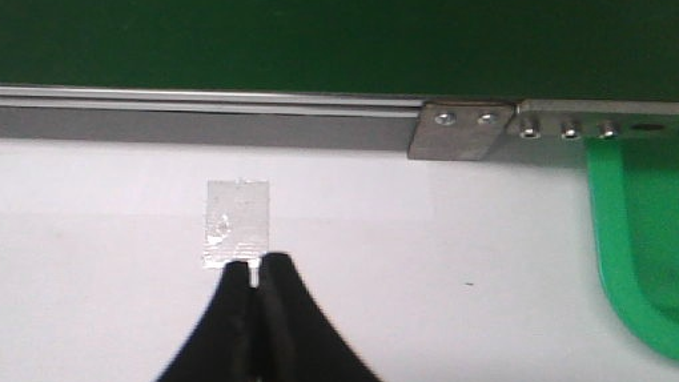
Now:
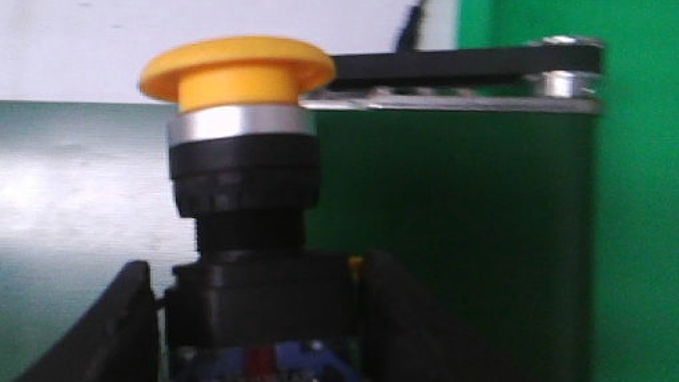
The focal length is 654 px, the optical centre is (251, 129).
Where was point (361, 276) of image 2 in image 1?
on the gripper
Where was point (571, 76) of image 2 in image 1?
out of view
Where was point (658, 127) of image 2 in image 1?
out of view
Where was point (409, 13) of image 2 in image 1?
out of view
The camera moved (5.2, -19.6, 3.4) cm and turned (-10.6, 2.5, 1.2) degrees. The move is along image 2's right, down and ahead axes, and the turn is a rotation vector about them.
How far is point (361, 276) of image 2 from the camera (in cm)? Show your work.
Same point in image 1: it moves with the camera, so can't triangulate
Depth by eye ≈ 10.9 cm
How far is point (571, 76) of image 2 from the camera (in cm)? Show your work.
Same point in image 1: out of view, so can't triangulate
Depth by eye ≈ 22.3 cm
